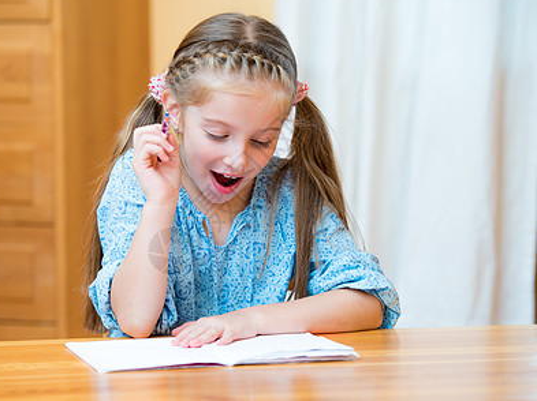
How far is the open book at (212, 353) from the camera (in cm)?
190.3
